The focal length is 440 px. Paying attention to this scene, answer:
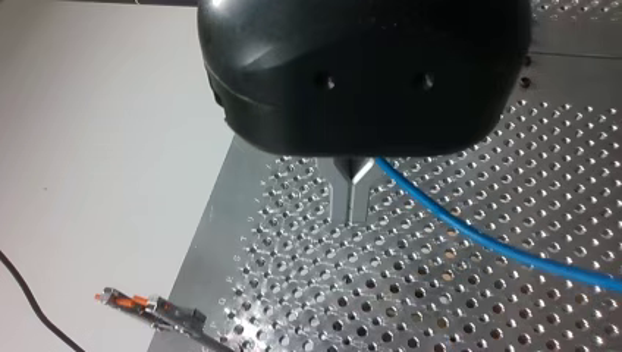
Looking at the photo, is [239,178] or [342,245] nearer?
[342,245]

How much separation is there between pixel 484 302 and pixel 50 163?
482mm

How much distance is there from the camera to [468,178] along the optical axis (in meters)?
0.408

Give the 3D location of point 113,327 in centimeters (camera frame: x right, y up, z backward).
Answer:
(-17.7, -12.1, -39.2)

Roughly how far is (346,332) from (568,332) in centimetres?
16.7

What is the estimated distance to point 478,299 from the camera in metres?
0.355

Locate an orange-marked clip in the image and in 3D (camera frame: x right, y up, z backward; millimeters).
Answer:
[144, 302], at (-86, -57, -224)

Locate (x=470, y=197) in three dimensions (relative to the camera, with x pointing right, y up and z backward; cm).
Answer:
(13.8, -0.7, -39.9)

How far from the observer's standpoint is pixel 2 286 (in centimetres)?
43.8

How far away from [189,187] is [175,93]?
15.2 centimetres

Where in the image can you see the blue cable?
(468, 233)

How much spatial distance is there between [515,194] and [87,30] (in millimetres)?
613

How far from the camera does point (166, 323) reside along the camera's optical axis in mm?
256

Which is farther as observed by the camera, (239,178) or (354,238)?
(239,178)

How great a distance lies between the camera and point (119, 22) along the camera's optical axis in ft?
2.120

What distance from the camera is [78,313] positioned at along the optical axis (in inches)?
15.93

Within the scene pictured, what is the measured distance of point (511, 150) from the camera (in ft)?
1.364

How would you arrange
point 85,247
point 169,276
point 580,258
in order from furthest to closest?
point 85,247 > point 169,276 > point 580,258

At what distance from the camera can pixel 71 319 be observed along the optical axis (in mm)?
403
